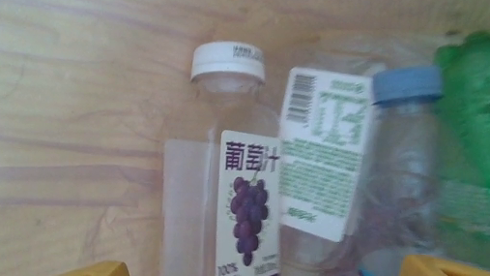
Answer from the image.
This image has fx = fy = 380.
Input: In Hebrew reading order, which of the grape-label bottle at 243,226 or the green-and-white label at 325,168 would be read last?
Output: the grape-label bottle
Input: If the green-and-white label at 325,168 were knocked directly away from the grape-label bottle at 243,226, would it slide toward the left or right edge of the picture?
Output: right
